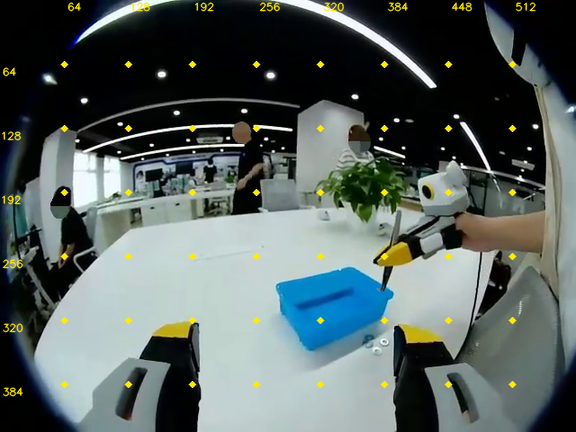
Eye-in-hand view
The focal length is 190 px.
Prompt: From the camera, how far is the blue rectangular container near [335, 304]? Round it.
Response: 13 inches

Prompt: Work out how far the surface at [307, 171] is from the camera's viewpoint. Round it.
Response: 133 inches

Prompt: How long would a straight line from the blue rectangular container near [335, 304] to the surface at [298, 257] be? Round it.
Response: 9 inches

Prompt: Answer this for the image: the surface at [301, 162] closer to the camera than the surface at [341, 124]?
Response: no

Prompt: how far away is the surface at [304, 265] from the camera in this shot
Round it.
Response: 20 inches

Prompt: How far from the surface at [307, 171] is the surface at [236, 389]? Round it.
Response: 138 inches

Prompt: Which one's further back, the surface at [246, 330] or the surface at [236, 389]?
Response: the surface at [246, 330]

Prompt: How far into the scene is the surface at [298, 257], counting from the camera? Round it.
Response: 22 inches

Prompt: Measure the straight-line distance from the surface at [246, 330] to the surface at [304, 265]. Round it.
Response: 11 inches

